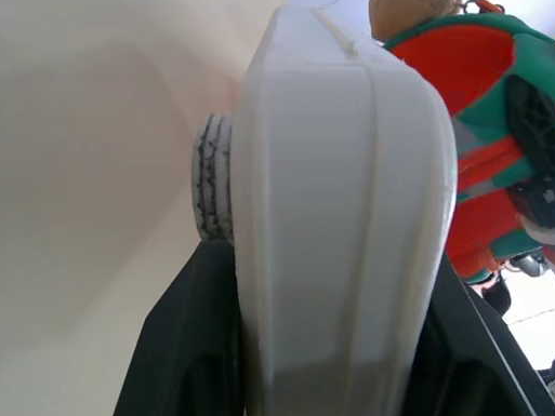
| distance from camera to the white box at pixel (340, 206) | 0.05 metres. |
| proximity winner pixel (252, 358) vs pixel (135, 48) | Pixel (252, 358). |
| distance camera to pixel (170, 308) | 0.06 metres. |
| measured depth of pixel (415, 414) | 0.06 metres. |
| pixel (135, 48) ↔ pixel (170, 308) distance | 0.22 metres. |
